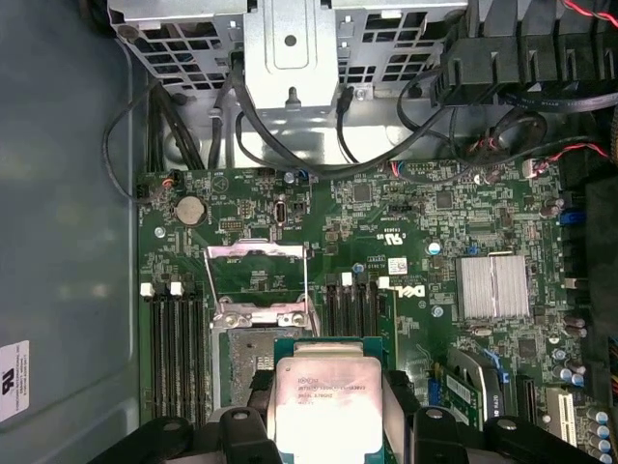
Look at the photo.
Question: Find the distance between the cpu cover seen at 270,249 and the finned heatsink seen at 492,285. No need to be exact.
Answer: 0.15 m

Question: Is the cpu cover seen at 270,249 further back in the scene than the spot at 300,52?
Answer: Yes

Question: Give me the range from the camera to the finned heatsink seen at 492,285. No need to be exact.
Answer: 0.26 m

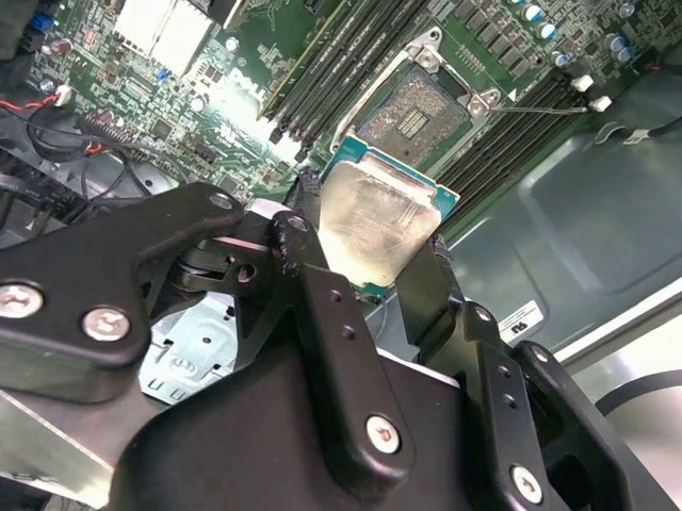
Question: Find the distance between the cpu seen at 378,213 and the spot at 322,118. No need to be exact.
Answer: 0.16 m

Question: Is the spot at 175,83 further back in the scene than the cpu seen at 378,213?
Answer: Yes

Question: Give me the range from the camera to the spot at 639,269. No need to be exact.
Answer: 0.20 m

